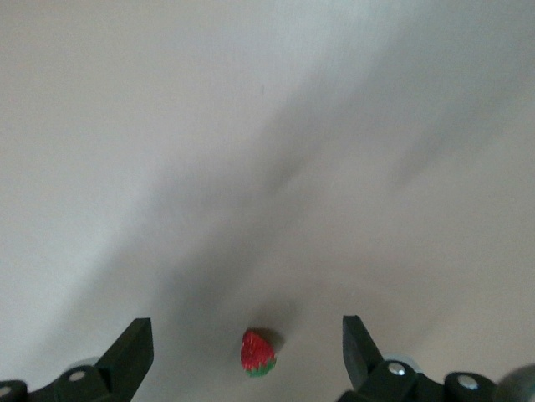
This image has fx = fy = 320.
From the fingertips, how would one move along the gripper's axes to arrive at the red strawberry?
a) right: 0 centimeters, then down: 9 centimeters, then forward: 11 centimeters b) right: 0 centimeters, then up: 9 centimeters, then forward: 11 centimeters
a
